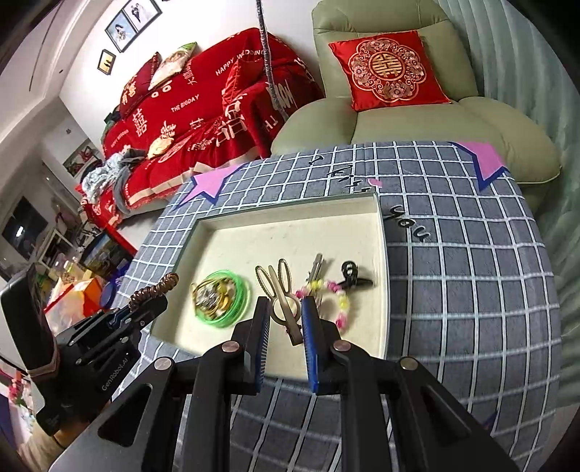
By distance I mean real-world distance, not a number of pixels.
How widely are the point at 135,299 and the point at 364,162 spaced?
37.5 cm

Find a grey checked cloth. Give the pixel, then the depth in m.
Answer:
(471,290), 0.171 m

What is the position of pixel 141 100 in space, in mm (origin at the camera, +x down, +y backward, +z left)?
(-1311, -1353, 1261)

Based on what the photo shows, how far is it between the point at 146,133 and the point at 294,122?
173.4cm

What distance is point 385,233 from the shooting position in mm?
252

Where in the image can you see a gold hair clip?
[277,286]

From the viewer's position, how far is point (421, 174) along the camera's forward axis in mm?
283

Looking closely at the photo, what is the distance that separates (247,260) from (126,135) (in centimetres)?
245.4

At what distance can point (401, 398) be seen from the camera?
0.05 meters

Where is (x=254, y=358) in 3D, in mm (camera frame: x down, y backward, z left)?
(39, -71, 10)

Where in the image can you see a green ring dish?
(237, 301)

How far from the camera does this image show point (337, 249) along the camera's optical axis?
264mm

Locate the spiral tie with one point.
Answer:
[156, 288]

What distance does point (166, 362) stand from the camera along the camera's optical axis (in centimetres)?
6.3

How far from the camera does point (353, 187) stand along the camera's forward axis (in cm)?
31.8

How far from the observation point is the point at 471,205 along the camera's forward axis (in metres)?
0.22

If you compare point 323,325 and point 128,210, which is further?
point 128,210

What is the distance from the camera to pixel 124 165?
4.884 ft

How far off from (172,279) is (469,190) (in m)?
0.39

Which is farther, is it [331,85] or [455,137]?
[331,85]

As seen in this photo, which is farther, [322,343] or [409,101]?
[409,101]
